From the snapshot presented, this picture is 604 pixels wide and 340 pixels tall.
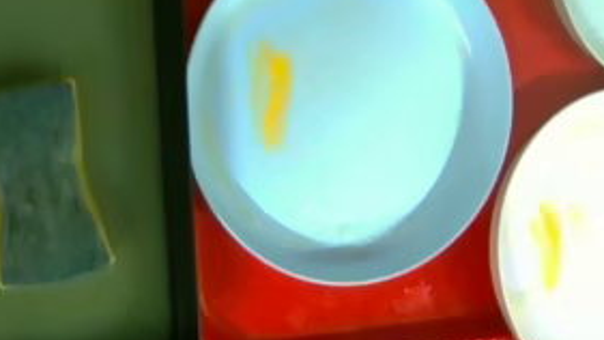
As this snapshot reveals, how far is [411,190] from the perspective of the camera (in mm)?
415

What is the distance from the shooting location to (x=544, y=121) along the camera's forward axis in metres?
0.446

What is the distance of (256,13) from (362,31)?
0.203 ft

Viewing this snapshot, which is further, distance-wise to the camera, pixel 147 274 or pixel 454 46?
pixel 454 46

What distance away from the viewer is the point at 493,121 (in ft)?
1.383

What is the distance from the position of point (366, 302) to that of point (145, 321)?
0.128 meters

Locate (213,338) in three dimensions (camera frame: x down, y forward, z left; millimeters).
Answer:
(91, 370, 48)

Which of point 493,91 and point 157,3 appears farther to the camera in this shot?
point 493,91

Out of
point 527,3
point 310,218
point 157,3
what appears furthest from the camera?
point 527,3

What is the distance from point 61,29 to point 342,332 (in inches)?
8.90

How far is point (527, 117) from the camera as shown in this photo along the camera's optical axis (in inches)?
17.39

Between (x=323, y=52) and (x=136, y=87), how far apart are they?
10.6 cm

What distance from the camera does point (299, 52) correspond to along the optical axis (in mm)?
387

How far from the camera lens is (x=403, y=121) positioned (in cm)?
41.1

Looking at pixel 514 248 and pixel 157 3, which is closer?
pixel 157 3

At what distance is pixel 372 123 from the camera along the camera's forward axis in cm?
40.4

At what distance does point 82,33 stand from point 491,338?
0.288 m

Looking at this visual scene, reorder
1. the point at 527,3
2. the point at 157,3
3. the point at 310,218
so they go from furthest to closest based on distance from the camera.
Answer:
the point at 527,3 > the point at 310,218 > the point at 157,3

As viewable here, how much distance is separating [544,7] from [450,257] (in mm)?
160

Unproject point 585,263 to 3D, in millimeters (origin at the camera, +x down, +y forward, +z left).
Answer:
(57, 451, -170)

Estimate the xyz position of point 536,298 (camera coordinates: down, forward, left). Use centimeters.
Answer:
(7.6, 43.4, -13.6)

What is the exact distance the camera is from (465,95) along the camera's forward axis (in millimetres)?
424

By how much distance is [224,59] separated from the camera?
1.217 feet
